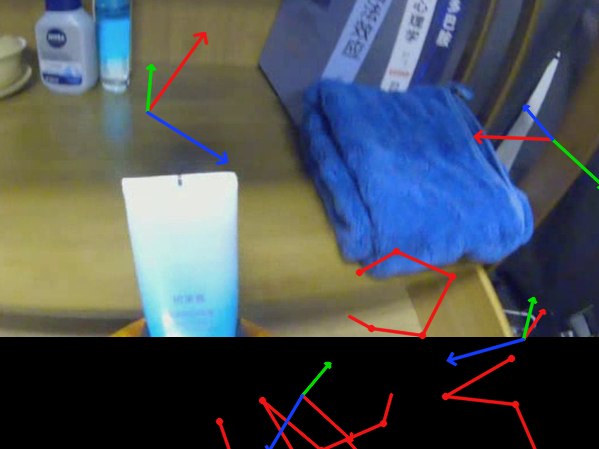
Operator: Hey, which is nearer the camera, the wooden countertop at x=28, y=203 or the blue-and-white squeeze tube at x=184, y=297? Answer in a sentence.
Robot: The blue-and-white squeeze tube is the nearer one.
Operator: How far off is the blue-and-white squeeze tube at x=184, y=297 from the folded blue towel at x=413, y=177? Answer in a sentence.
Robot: That's roughly 19.1 cm.
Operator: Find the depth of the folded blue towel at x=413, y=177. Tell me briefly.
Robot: Roughly 25.2 cm.
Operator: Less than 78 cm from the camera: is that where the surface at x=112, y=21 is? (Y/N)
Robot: Y
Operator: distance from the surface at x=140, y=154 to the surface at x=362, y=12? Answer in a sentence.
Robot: My estimate is 24.3 cm.
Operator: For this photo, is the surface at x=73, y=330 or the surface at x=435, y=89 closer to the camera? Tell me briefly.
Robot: Should be the surface at x=73, y=330.
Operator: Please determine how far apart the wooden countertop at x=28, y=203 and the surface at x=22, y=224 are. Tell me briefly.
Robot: About 2.2 cm.
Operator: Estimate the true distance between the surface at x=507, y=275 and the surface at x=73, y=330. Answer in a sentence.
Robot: The distance is about 131.3 cm.
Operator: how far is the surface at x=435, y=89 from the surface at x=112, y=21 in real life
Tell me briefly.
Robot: Close to 32.7 cm.
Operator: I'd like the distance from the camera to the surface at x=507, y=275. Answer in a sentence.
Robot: It's roughly 113.4 cm from the lens.
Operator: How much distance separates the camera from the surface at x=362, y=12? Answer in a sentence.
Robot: It's 31.4 cm away.
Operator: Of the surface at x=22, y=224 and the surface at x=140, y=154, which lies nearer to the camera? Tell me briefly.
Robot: Looks like the surface at x=22, y=224.
